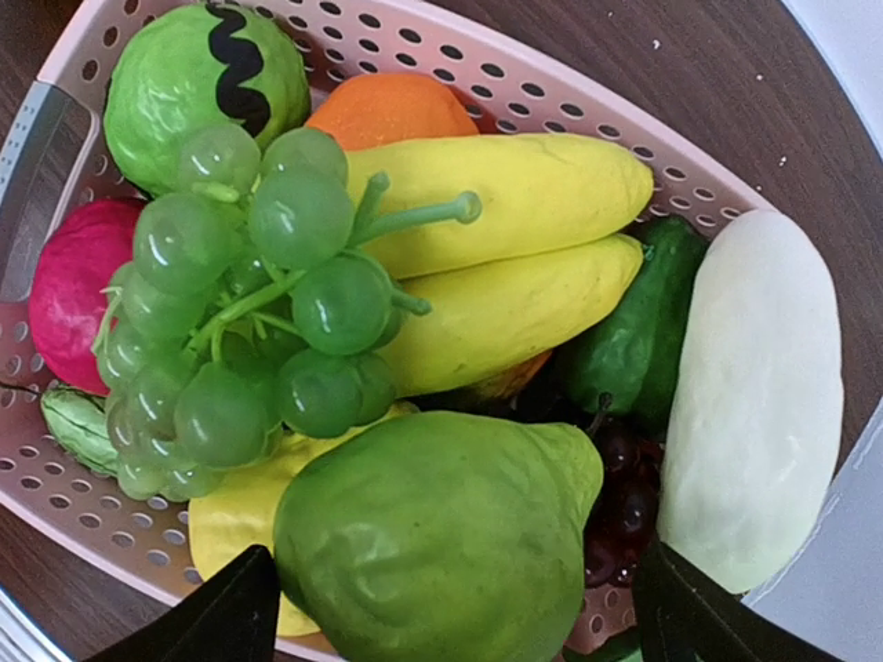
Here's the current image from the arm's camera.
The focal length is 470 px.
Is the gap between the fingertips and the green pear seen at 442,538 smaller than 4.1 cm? Yes.
